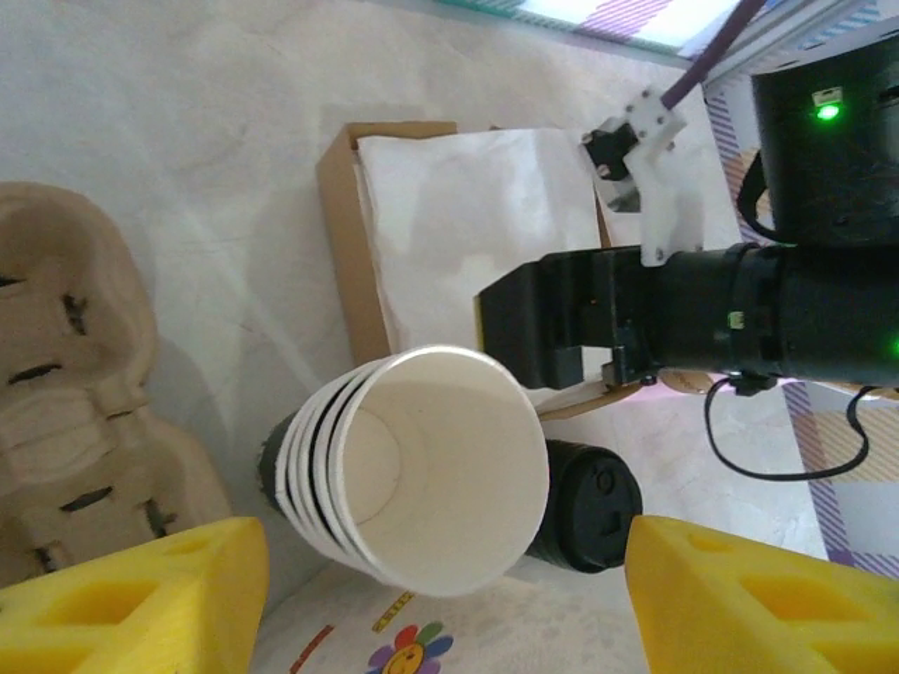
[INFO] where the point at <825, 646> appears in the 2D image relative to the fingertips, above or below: below
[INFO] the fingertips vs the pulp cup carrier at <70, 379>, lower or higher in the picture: lower
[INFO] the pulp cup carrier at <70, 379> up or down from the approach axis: down
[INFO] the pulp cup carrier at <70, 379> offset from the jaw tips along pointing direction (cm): 15
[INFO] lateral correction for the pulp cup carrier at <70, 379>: left
